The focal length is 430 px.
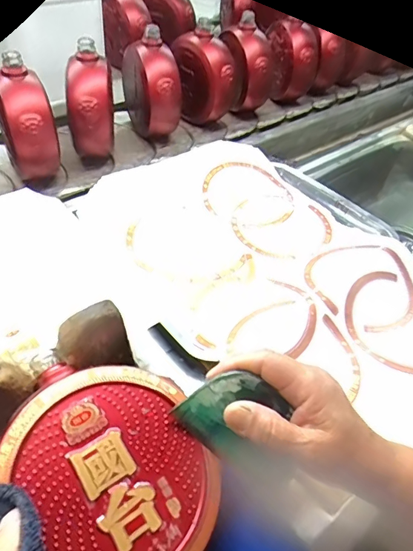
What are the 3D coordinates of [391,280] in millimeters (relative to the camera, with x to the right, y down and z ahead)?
(228, 6, 536)

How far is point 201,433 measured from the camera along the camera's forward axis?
10.84 inches

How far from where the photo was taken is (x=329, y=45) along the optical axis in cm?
86.5

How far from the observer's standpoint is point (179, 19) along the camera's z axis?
94.1 centimetres

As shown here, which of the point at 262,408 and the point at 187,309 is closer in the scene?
the point at 262,408

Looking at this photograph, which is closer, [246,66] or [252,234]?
[252,234]

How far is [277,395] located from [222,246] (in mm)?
313

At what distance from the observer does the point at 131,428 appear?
26.6 cm

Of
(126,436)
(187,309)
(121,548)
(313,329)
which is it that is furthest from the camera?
(187,309)

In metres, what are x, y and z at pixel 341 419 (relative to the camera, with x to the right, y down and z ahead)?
(0.084, 0.090, 0.271)

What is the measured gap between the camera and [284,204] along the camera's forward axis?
2.174ft

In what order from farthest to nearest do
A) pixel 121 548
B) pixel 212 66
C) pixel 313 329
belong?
pixel 212 66
pixel 313 329
pixel 121 548

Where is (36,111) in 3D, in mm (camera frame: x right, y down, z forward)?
(-212, -204, 540)

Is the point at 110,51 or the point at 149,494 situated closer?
the point at 149,494

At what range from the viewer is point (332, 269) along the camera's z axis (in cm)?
59.7

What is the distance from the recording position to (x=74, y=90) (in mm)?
593

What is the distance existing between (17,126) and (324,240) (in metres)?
0.42

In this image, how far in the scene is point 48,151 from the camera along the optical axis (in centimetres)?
56.2

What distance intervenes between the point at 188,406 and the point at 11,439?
0.341 feet

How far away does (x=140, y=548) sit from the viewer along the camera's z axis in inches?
9.34

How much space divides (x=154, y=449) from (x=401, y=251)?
439 mm

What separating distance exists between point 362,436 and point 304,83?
2.478 ft

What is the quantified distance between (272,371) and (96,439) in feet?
0.38
